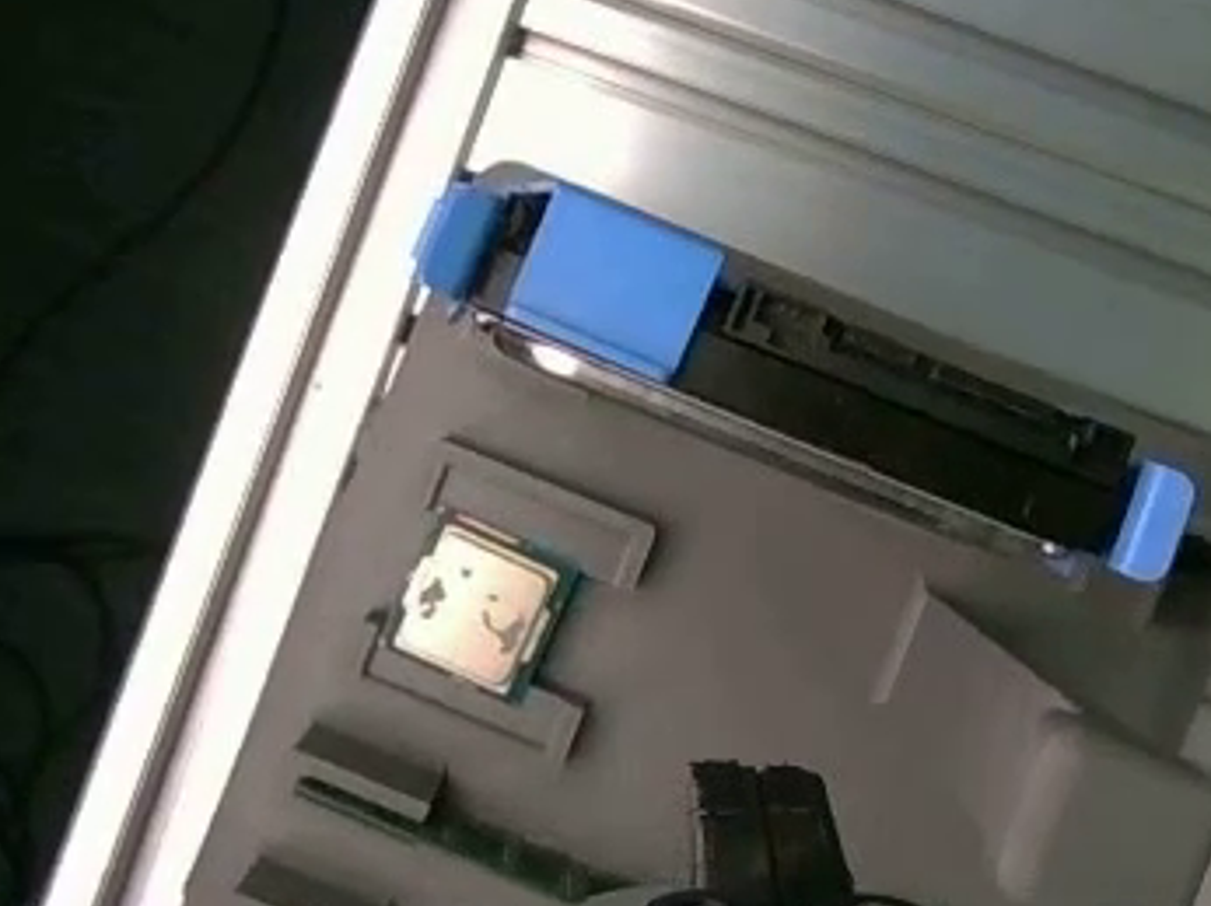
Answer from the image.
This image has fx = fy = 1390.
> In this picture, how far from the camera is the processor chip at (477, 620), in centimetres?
33.2 centimetres
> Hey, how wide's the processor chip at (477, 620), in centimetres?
3.5 centimetres
